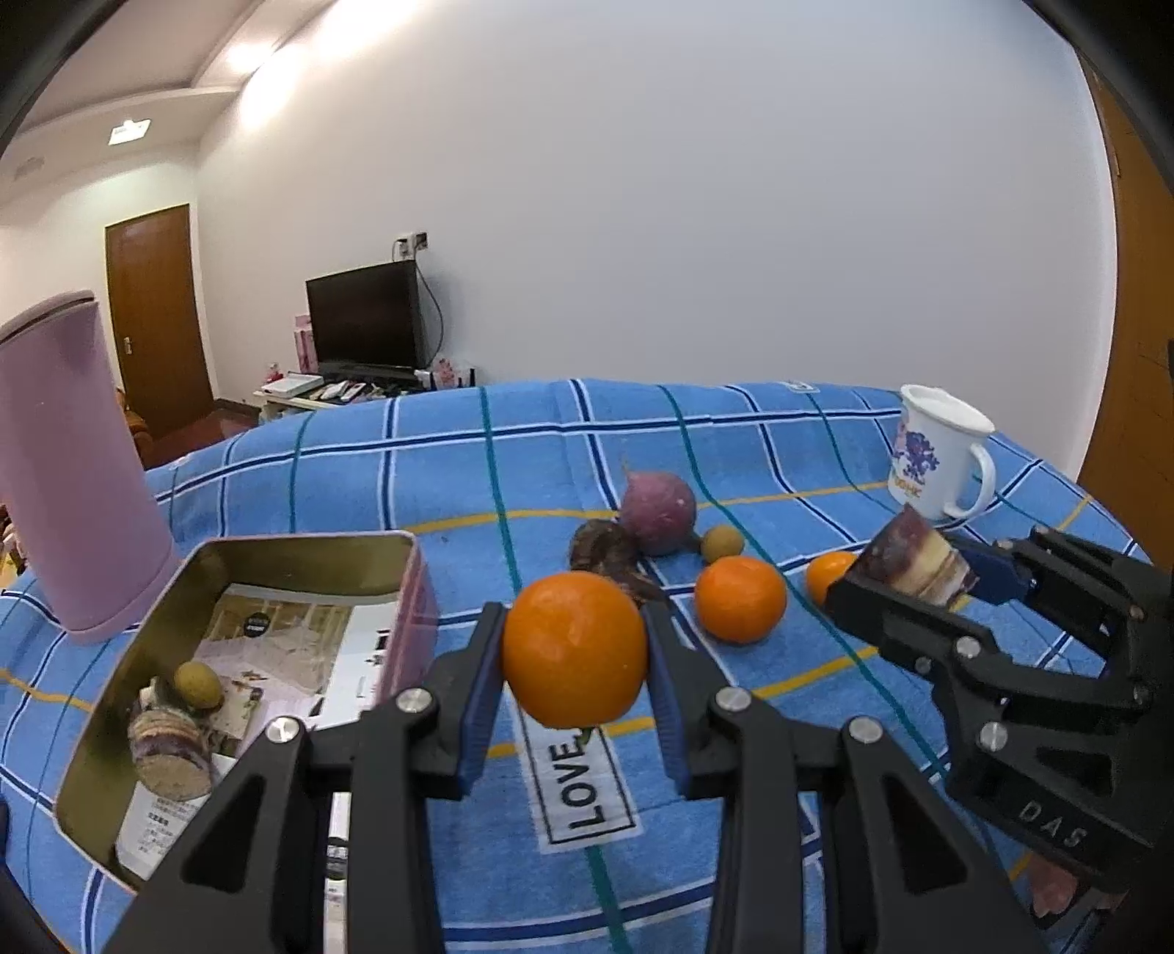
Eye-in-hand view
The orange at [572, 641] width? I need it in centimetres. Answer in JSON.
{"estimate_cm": 3.4}
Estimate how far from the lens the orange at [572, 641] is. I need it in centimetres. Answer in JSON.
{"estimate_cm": 9.5}
